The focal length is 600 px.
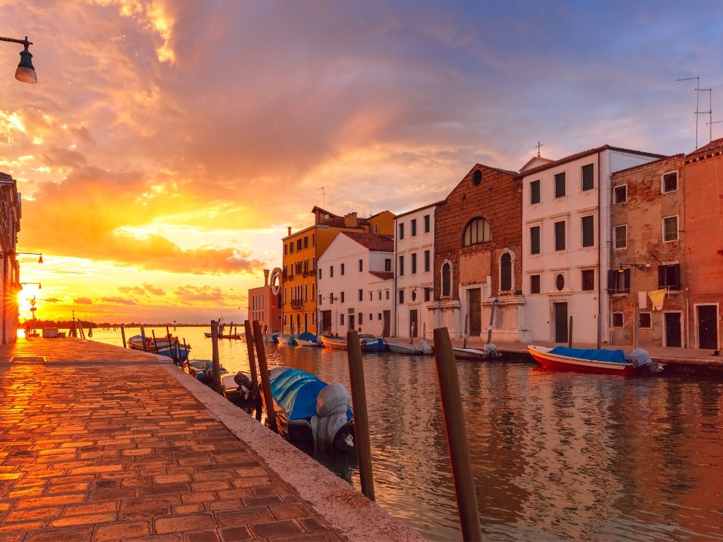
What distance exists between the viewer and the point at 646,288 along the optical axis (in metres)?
27.5

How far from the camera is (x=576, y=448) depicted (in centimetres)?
1010

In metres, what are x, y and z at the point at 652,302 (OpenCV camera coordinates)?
(12.89, 1.38, 27.01)

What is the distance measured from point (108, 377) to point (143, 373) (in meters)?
1.11

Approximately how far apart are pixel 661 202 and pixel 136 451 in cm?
2684

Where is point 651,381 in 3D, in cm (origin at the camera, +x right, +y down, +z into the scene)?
(921, 352, 1934)

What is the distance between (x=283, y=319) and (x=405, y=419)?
52183mm

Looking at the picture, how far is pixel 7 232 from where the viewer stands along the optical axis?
1017 inches

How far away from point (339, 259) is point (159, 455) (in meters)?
47.3

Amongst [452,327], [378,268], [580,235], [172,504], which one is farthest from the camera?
[378,268]

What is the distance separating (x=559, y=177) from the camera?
3193cm

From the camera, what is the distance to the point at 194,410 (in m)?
8.07

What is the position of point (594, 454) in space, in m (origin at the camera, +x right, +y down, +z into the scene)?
(3.72, 2.92, 9.70)

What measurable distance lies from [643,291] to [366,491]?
2509 centimetres

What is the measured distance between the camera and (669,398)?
51.6 ft

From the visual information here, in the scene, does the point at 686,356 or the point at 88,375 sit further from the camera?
the point at 686,356

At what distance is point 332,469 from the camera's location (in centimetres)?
918

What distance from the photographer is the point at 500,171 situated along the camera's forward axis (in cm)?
3580

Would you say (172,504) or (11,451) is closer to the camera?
(172,504)

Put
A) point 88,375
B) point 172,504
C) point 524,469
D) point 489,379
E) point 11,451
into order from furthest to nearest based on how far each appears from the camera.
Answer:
point 489,379 > point 88,375 > point 524,469 > point 11,451 > point 172,504

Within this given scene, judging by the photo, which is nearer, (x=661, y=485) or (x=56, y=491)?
(x=56, y=491)

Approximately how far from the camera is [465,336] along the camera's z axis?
33.0 m

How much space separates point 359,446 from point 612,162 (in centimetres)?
2737
